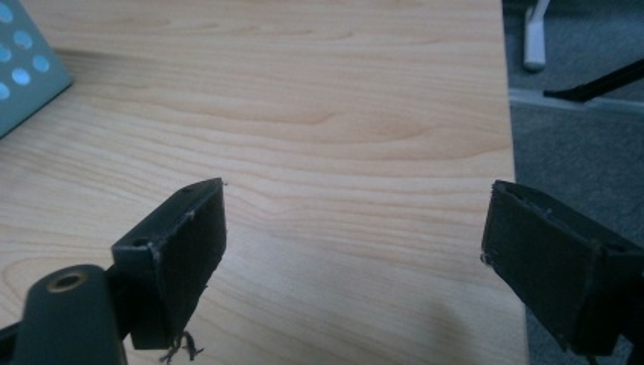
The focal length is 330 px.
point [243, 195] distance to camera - 15 centimeters.
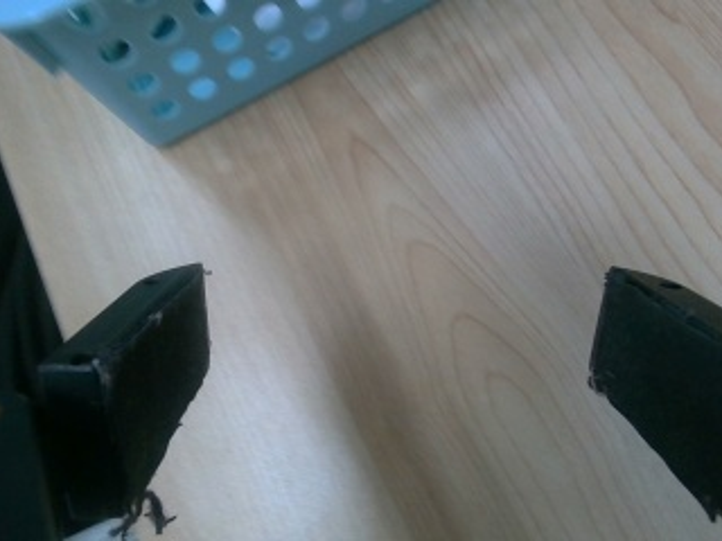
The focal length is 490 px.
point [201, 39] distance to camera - 15 centimeters.
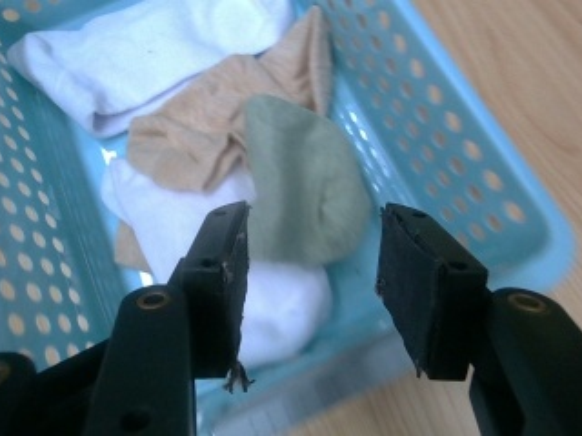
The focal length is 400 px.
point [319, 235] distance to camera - 19 centimeters.
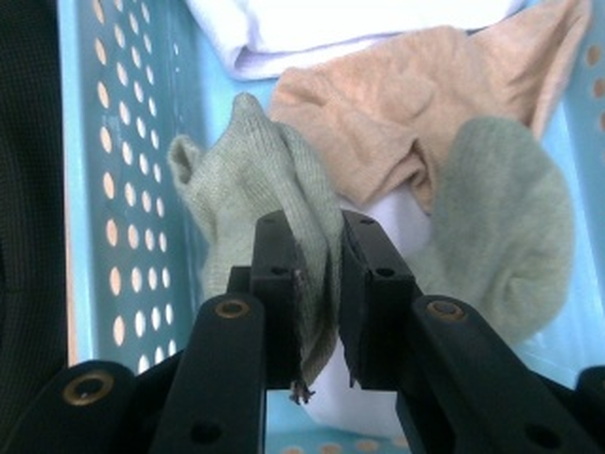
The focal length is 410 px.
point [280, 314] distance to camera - 8 centimeters.
